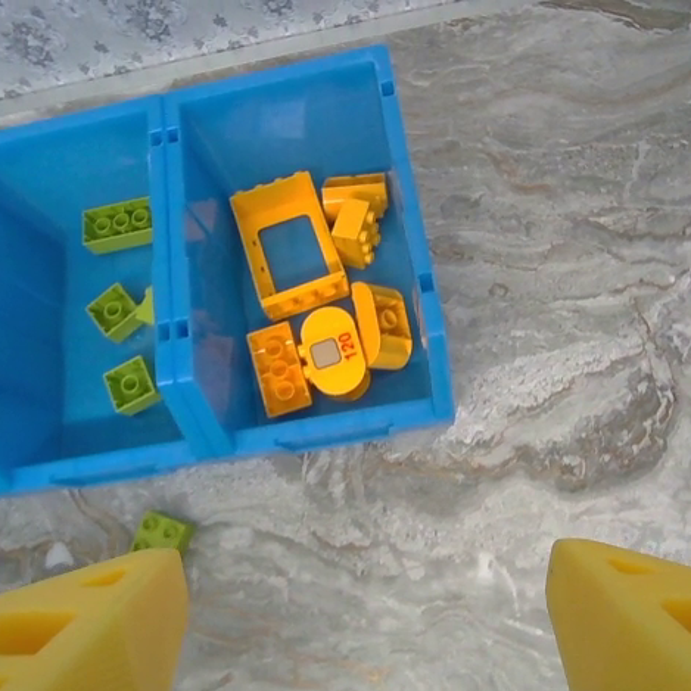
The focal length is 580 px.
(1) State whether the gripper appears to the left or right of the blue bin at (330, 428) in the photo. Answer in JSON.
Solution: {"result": "right"}
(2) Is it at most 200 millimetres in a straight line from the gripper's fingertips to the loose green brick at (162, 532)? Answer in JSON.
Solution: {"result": false}
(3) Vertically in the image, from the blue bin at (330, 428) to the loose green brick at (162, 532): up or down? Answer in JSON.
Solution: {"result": "down"}
